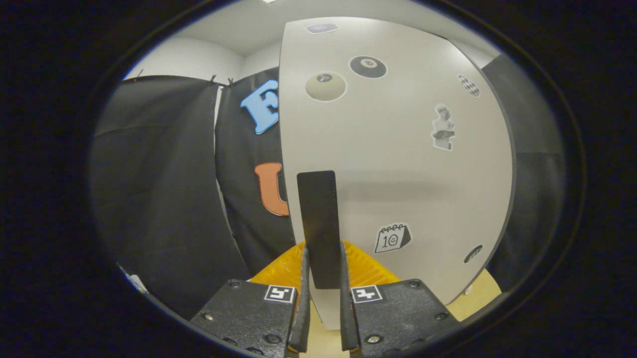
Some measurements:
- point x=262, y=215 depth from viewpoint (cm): 94
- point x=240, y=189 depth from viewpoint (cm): 94
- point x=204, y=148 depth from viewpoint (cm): 77
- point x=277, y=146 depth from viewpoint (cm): 90
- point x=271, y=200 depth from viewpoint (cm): 93
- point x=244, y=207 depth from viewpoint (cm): 95
